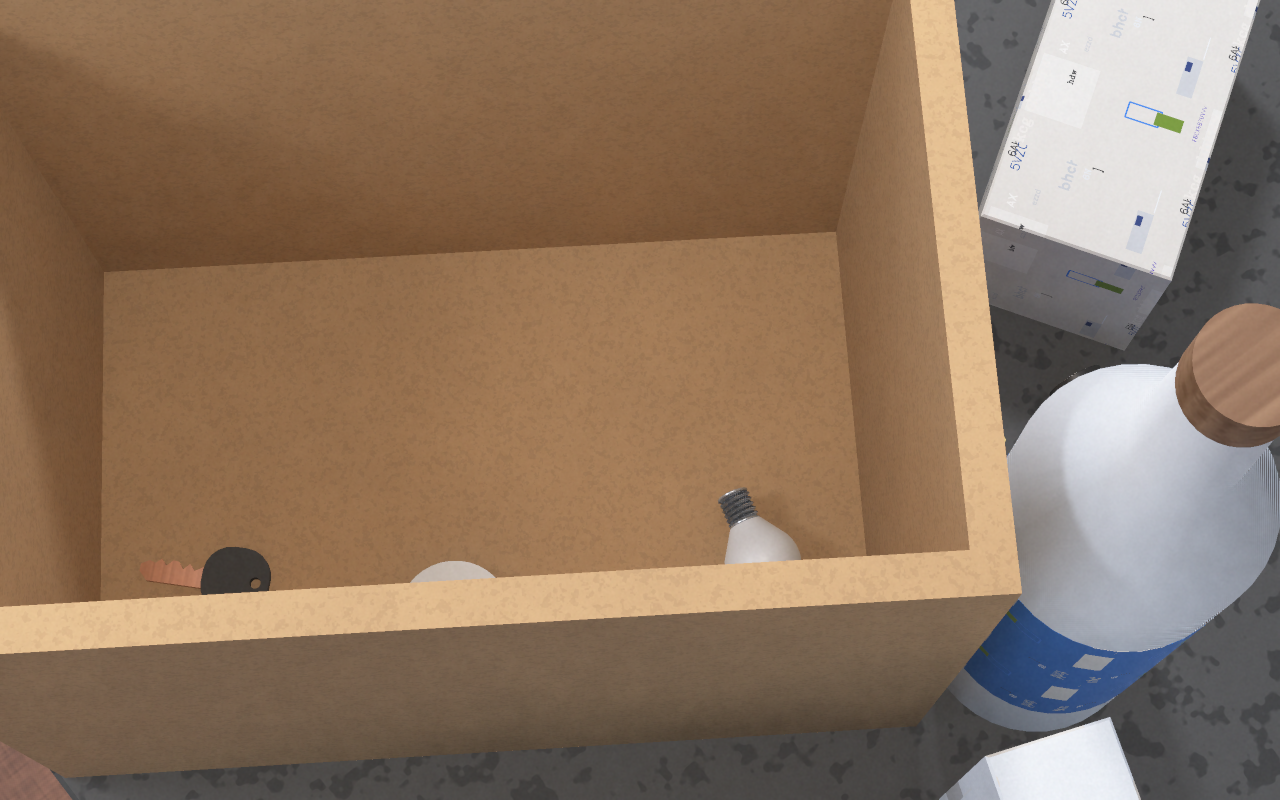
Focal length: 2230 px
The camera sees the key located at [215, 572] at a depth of eighty centimetres.
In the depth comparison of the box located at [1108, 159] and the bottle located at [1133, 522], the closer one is the bottle.
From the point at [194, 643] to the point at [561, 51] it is twenty-two centimetres.
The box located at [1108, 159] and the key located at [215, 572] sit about thirty-five centimetres from each other.
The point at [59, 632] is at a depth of fifty-seven centimetres.
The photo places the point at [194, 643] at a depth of fifty-seven centimetres.
